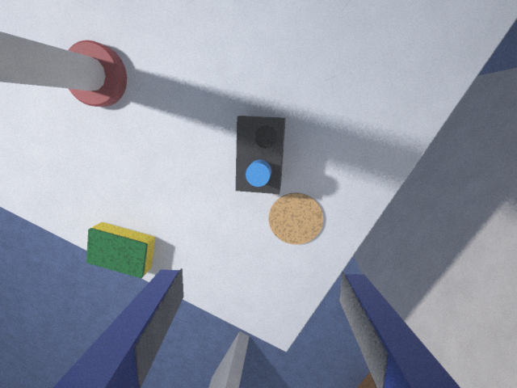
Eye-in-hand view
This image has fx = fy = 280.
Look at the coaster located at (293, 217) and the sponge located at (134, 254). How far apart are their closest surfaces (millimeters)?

201 mm

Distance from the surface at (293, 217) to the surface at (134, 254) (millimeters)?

268 mm

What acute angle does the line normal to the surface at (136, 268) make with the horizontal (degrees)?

90°

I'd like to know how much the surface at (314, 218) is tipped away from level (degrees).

0°

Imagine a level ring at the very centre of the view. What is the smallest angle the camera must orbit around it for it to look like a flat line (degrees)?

73°

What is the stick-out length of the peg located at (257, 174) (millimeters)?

26 mm

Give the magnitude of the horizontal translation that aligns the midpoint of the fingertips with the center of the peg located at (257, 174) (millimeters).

35 mm

